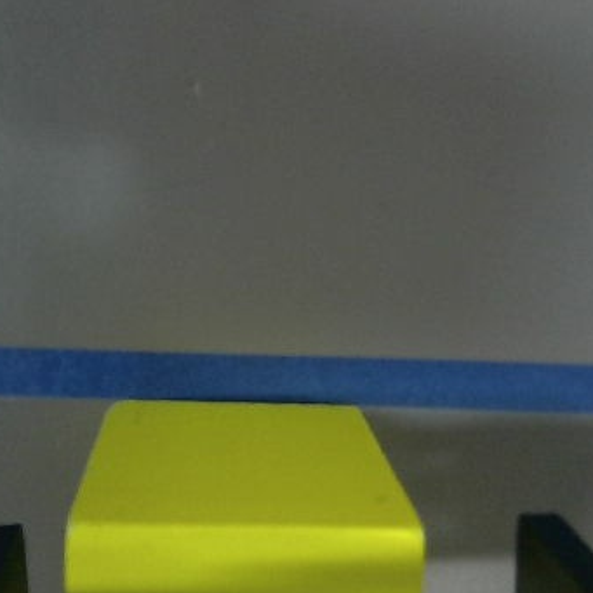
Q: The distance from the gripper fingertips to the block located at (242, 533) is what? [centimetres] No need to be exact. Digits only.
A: 5
